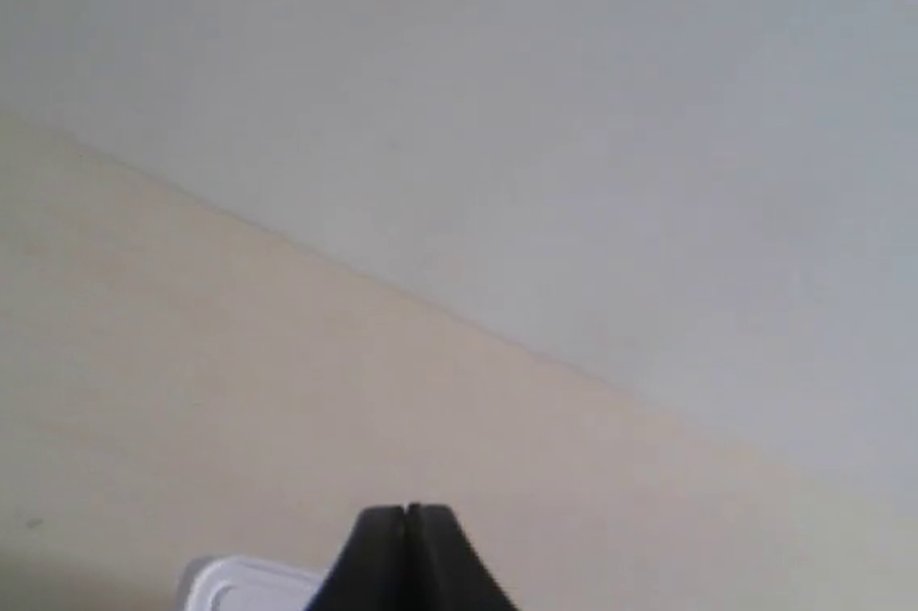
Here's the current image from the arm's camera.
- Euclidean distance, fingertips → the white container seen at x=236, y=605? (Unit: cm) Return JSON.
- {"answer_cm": 24.8}
